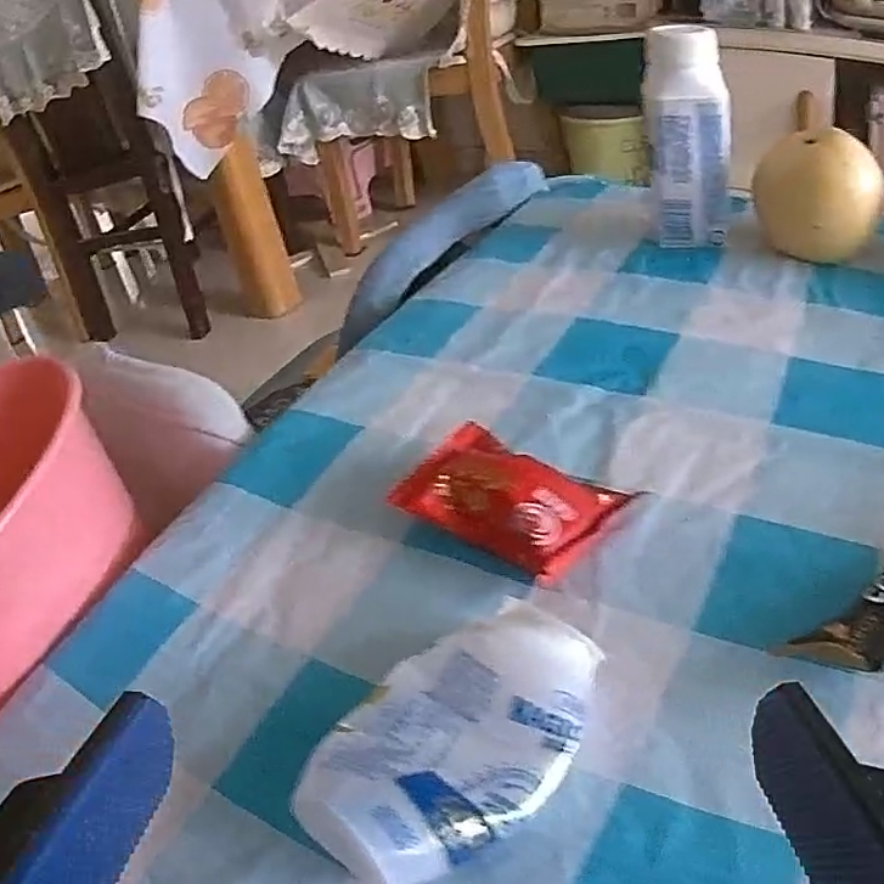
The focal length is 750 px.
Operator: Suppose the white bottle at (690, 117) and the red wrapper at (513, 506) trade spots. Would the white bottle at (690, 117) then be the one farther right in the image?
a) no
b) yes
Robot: a) no
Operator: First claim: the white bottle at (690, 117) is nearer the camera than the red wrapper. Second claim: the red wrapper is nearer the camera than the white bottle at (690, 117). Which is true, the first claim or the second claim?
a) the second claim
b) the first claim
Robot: a) the second claim
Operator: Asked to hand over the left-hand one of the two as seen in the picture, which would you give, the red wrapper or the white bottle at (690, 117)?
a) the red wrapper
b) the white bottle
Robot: a) the red wrapper
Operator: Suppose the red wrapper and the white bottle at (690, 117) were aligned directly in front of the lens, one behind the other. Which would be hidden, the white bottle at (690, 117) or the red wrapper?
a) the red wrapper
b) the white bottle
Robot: b) the white bottle
